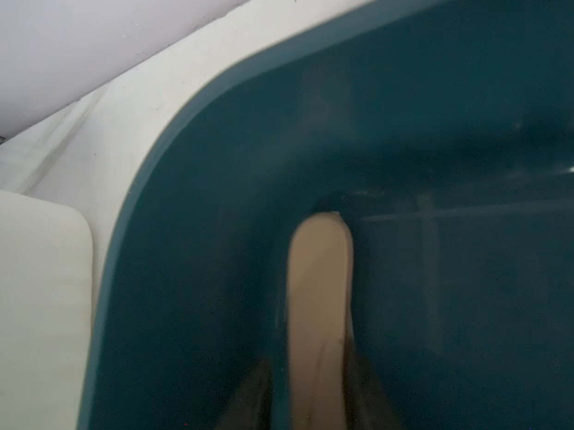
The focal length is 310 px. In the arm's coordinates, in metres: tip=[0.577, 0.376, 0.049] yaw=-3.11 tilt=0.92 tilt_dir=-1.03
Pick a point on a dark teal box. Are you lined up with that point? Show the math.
Dark teal box: pixel (175, 211)
Where the gripper would land, going straight down: (306, 373)
Offset right in the picture ≈ -0.021 m
Offset up in the picture ≈ 0.042 m
Picture right, in the arm's axes = (cos(yaw), sin(yaw)) = (cos(-3.11), sin(-3.11)) = (-1.000, -0.032)
Picture up, in the arm's axes = (-sin(yaw), cos(yaw)) = (0.032, -1.000)
Move = offset right × picture right + offset up × picture up = -0.021 × (-1.000, -0.032) + 0.042 × (0.032, -1.000) = (0.022, -0.041) m
Goal = tip + move = (0.577, 0.376) + (0.022, -0.041) = (0.599, 0.335) m
Length of the move = √(0.022² + (-0.041)²) = 0.047 m
Lined up (within 0.02 m)? 0.047 ≥ 0.02, so no
